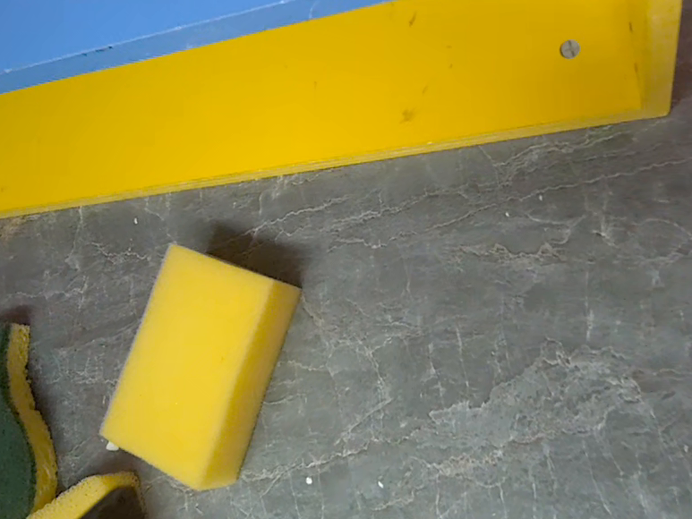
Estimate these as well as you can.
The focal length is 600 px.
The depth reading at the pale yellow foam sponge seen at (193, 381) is 301 millimeters.
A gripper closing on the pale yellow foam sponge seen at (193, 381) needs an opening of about 74 millimeters.
